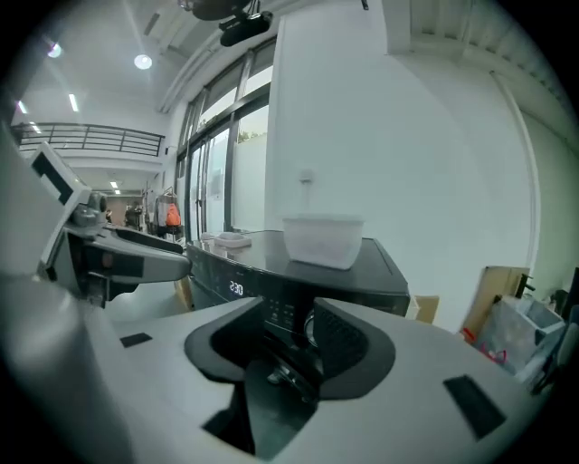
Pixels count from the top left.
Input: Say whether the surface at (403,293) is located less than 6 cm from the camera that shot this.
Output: no
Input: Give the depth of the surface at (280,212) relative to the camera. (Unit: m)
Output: approximately 1.110 m
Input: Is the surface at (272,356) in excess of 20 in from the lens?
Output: no
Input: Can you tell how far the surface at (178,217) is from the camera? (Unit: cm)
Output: approximately 244.2 cm
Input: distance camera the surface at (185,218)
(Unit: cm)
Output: approximately 268.7 cm
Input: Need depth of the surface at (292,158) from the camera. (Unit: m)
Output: approximately 1.005 m
